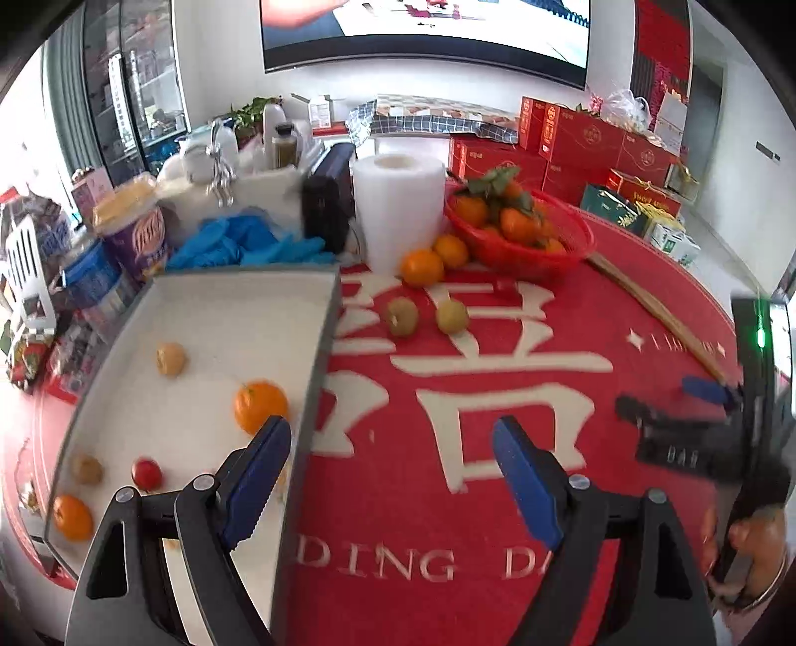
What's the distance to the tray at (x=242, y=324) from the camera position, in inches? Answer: 9.3 inches
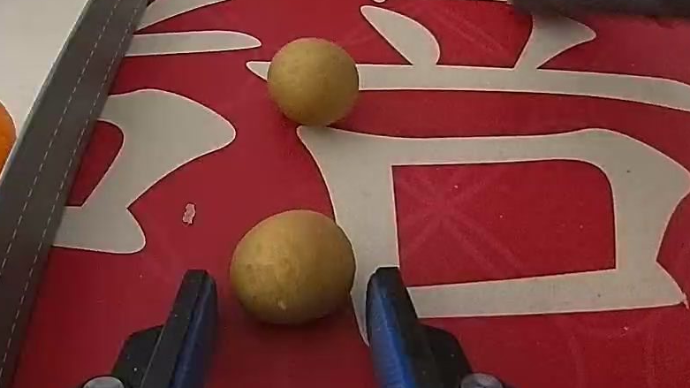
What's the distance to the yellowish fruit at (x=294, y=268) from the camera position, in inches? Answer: 4.3 inches
